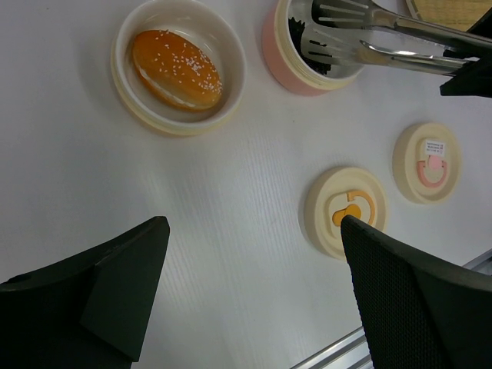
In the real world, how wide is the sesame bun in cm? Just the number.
5.4
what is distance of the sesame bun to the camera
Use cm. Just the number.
24.2
